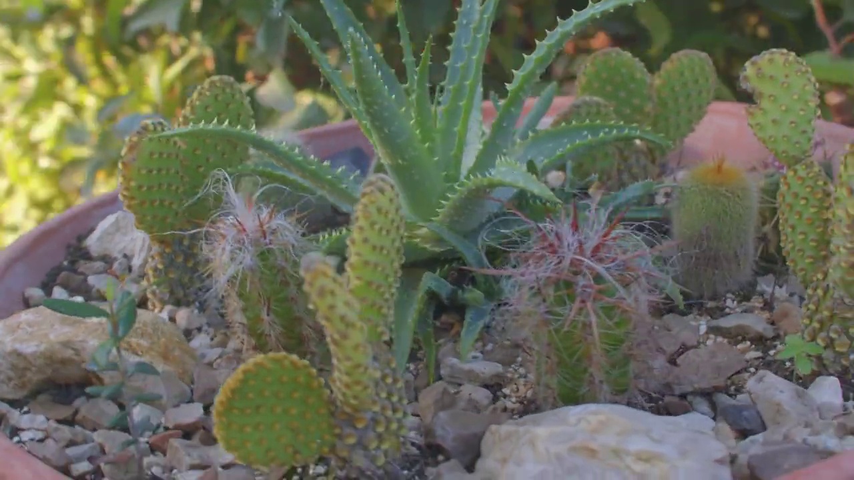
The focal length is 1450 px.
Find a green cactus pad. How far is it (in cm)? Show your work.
Position in the image: (377, 255)
Edges: (373, 342), (378, 174)
Size in pixels = √((378 - 373)² + (342 - 174)²) = 168 px
Actual size ≈ 6.5 cm
Depth = focal length × actual size / size in pixels = 1450 × 6.5 / 168 = 56.1 cm
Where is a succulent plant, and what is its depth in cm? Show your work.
Position in the image: (357, 365)
Edges: (288, 465), (395, 189)
Size in pixels = √((395 - 288)² + (465 - 189)²) = 296 px
Actual size ≈ 11.5 cm
Depth = focal length × actual size / size in pixels = 1450 × 11.5 / 296 = 56.3 cm
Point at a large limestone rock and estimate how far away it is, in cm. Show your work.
Position in the image: (602, 445)
Edges: (482, 447), (725, 447)
Size in pixels = 725 - 482 = 243 px
Actual size ≈ 9.7 cm
Depth = focal length × actual size / size in pixels = 1450 × 9.7 / 243 = 57.9 cm
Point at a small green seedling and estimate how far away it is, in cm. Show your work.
Position in the image: (103, 361)
Edges: (107, 286), (143, 476)
Size in pixels = √((143 - 107)² + (476 - 286)²) = 193 px
Actual size ≈ 7.8 cm
Depth = focal length × actual size / size in pixels = 1450 × 7.8 / 193 = 58.6 cm
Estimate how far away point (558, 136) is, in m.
0.75
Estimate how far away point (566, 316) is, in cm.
59.1
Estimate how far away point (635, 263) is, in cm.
61.3
